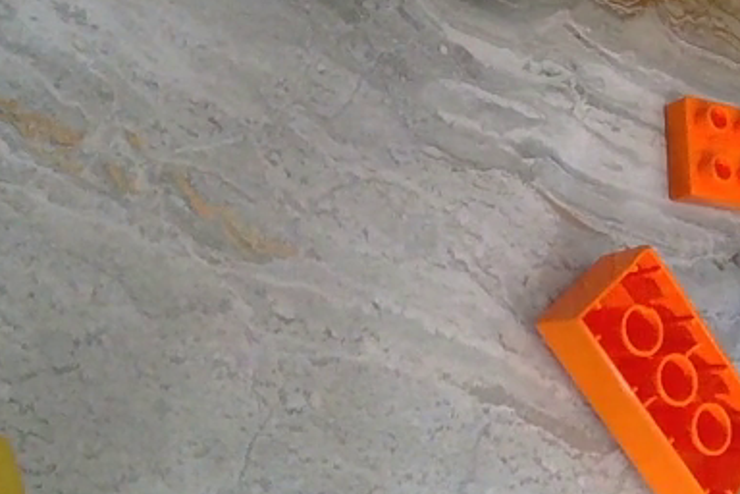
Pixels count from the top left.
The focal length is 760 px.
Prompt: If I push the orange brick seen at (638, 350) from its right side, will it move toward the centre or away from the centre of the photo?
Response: toward the centre

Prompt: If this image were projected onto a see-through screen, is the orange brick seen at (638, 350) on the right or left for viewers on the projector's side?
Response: right

